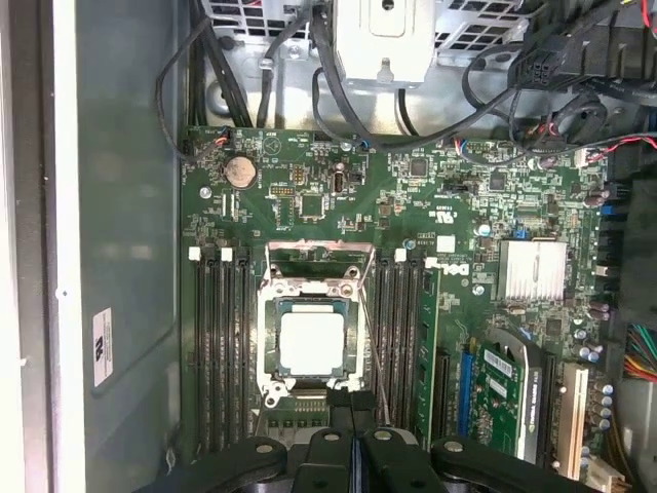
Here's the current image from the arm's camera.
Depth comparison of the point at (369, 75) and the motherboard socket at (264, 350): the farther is the motherboard socket at (264, 350).
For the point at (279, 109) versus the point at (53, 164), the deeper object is the point at (279, 109).
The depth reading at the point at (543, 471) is 93 mm.
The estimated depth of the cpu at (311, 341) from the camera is 284 mm.
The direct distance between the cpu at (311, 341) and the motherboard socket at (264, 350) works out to 35 mm.
